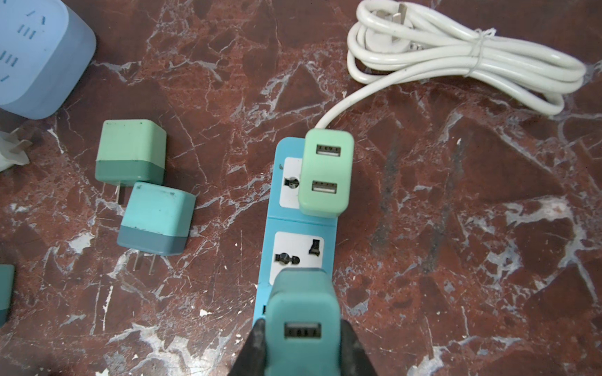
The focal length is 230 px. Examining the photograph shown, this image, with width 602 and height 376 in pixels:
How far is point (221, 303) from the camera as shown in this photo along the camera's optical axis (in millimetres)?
184

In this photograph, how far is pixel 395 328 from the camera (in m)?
0.177

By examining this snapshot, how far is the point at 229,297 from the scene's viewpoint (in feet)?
0.605

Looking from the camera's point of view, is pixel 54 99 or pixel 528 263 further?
pixel 54 99

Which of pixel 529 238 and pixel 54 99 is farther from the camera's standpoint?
pixel 54 99

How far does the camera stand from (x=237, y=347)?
0.585 feet

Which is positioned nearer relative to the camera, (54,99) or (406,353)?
(406,353)

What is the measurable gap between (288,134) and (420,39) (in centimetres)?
12.2

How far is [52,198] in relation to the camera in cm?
20.2

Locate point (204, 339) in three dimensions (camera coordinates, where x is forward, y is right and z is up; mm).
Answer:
(180, -75, -111)

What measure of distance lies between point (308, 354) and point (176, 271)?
153mm

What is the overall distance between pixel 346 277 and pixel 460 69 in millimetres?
176

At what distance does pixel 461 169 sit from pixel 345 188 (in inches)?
5.28

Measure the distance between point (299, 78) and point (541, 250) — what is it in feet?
0.768

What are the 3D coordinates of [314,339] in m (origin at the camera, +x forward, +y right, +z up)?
(0.078, 0.005, -0.048)

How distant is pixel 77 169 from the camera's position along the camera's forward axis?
0.206 m

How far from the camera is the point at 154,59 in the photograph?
22.1 cm

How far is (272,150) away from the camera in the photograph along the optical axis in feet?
0.665

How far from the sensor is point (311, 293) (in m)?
0.082

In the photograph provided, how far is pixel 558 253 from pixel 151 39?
1.262 feet

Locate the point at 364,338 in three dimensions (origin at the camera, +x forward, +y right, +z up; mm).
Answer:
(177, 48, -107)
